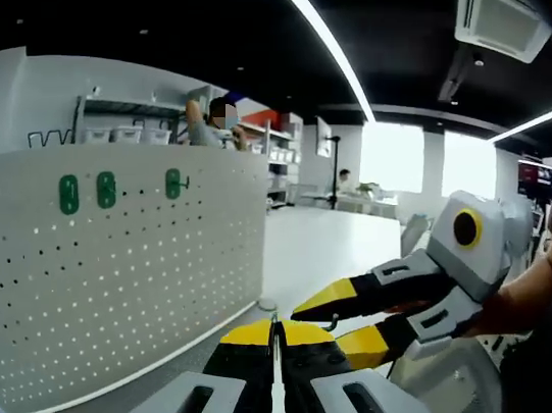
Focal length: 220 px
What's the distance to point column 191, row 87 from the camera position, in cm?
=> Around 276.2 centimeters.
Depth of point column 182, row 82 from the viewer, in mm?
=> It's about 2603 millimeters away.
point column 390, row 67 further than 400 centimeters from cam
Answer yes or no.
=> No.
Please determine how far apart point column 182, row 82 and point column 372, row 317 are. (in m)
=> Best guess: 3.430 meters.
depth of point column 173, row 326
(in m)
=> Close to 0.308 meters.
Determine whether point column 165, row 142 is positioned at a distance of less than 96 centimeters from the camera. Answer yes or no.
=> No.
